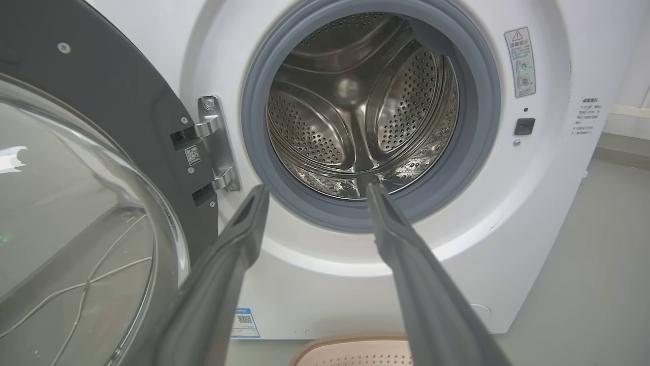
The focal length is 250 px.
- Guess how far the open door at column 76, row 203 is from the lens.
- Its depth is about 0.195 m.
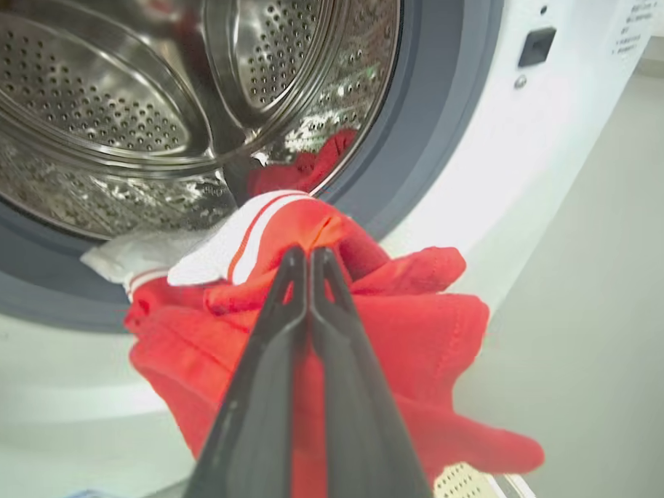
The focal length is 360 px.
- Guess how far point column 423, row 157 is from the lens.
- Its depth is about 0.290 m.
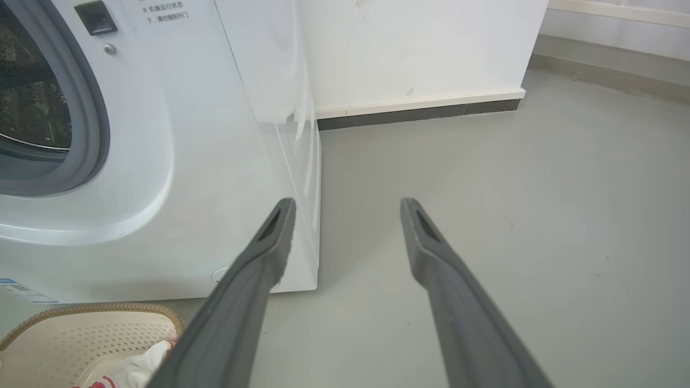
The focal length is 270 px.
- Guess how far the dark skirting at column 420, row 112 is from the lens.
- Its depth is about 0.919 m.
